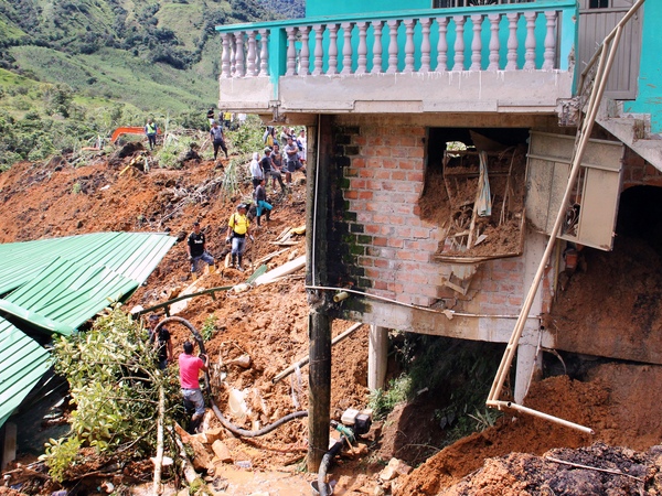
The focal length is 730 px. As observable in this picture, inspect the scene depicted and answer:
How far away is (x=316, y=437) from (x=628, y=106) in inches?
197

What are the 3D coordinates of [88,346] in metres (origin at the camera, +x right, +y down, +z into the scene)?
(-2.98, 1.21, 8.87)

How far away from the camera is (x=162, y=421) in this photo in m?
8.25

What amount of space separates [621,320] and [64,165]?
2525 centimetres

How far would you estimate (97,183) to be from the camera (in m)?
24.0

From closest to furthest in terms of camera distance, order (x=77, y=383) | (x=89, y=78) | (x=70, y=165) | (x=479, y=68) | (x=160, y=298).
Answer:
(x=479, y=68) → (x=77, y=383) → (x=160, y=298) → (x=70, y=165) → (x=89, y=78)

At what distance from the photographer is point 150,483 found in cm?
803

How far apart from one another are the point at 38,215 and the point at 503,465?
22811 mm

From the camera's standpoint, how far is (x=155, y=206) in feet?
66.3

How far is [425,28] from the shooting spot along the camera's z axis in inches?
264

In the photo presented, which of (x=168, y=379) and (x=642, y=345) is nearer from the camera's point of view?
(x=642, y=345)

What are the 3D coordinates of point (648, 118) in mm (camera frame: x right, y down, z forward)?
(2675, -1094, 6216)

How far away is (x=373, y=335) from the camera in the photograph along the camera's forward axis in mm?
9902

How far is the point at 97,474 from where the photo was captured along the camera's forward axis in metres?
8.09

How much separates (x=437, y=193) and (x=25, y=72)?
5851 cm

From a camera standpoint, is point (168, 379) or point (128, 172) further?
point (128, 172)

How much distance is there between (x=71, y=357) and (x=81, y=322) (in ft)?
4.11

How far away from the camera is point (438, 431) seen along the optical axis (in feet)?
30.2

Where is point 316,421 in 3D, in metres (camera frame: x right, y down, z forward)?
(-0.18, 2.07, 8.65)

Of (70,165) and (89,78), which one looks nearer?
(70,165)

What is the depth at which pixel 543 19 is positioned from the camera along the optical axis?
6.83 m

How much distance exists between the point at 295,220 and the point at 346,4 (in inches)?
346

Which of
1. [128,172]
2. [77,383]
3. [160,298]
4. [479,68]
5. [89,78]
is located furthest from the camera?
[89,78]
